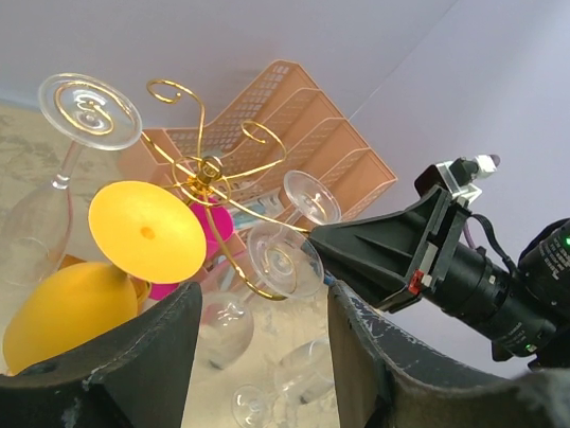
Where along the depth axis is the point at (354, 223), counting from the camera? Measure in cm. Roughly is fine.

It's roughly 32 cm from the lens.

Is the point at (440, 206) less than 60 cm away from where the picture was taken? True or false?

True

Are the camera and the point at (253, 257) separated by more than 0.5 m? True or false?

False

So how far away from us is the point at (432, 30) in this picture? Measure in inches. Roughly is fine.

The depth is 39 in.

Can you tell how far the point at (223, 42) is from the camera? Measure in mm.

799 mm.

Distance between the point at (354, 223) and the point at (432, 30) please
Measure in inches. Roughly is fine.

Somewhere around 34 in.

